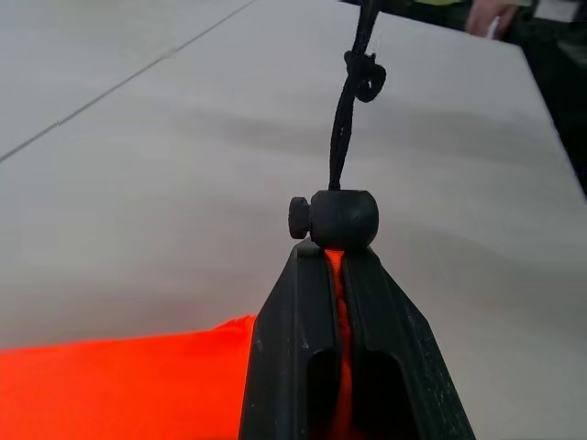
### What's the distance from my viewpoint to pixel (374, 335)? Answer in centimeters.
6.1

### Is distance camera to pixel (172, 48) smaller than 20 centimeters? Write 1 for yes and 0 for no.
0

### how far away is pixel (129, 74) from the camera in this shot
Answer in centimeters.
32.6

